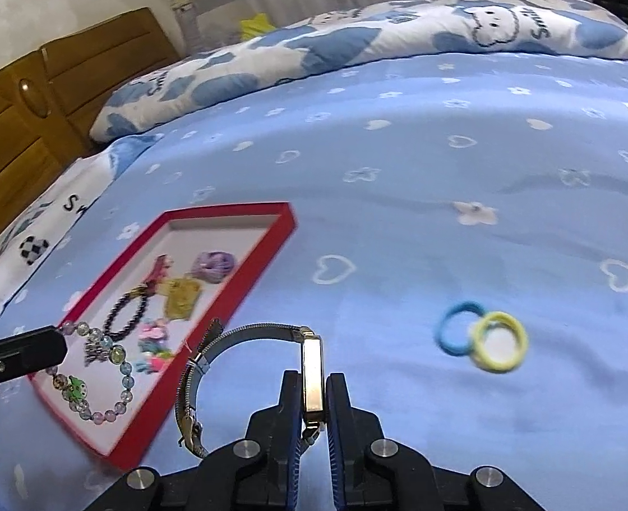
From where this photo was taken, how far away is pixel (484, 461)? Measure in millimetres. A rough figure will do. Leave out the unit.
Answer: 141
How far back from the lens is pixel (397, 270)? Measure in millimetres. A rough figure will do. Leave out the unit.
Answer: 271
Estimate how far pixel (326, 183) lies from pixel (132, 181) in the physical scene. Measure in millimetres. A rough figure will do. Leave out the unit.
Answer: 524
